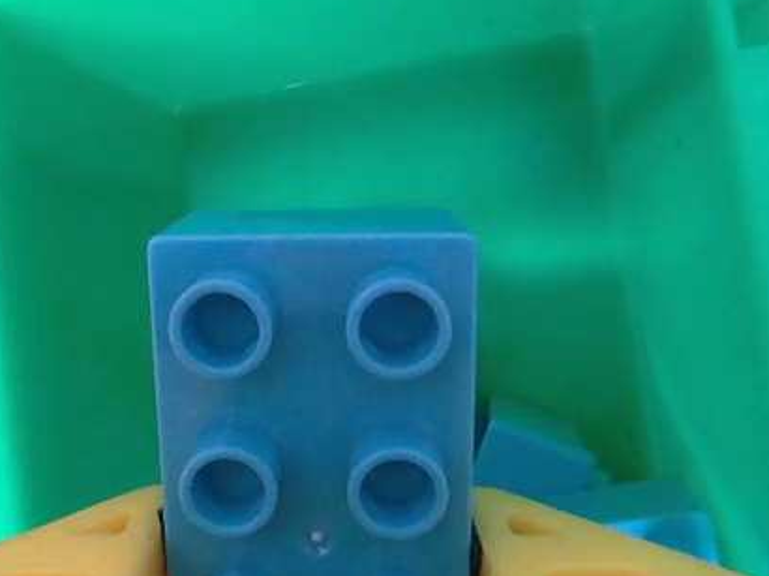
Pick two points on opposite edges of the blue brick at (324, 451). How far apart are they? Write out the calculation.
Actual span ≈ 3.1 cm
Opposite edges: (160, 451), (473, 451)
Span in pixels = 473 − 160 = 313 px
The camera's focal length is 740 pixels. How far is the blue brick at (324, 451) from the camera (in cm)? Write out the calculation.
Distance = focal length × actual span ÷ span in pixels = 740 × 3.1 ÷ 313 = 7.3 cm
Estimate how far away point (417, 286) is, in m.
0.066
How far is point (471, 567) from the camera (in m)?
0.079
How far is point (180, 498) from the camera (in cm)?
7.1
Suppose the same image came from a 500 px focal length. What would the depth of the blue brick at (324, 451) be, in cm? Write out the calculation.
Distance = focal length × actual span ÷ span in pixels = 500 × 3.1 ÷ 313 = 5.0 cm
